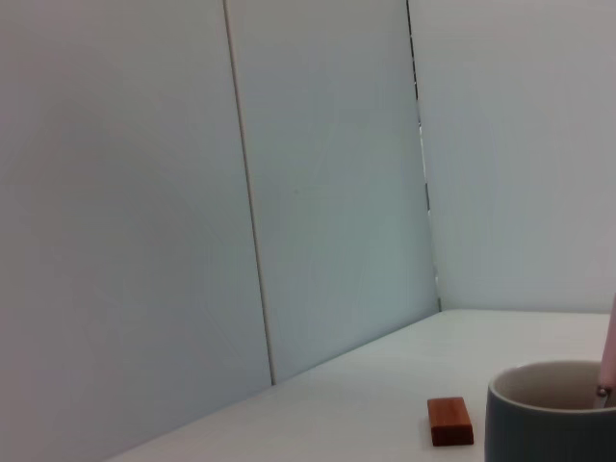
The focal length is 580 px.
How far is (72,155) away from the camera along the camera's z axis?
509 millimetres

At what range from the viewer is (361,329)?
0.794 metres

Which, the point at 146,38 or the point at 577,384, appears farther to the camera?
the point at 146,38

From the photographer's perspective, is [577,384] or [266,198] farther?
[266,198]

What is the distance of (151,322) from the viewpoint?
0.556 metres

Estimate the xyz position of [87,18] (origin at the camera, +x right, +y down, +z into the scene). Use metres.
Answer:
(-0.190, -0.191, 0.525)

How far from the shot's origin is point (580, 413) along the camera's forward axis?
0.858ft

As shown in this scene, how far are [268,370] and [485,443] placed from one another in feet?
1.250

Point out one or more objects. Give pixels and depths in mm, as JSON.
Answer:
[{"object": "spoon handle", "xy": [606, 360], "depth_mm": 315}, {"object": "cup", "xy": [554, 419], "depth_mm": 265}]

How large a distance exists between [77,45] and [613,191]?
0.659 m

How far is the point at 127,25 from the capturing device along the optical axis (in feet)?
1.818

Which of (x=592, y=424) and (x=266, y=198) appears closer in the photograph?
(x=592, y=424)

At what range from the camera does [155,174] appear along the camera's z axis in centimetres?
56.7

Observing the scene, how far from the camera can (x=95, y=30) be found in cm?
53.1

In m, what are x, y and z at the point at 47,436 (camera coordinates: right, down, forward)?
(-0.206, 0.165, 0.481)

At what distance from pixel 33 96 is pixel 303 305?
0.374 m

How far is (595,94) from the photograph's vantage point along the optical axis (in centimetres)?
76.6

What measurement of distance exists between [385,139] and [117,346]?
0.502m
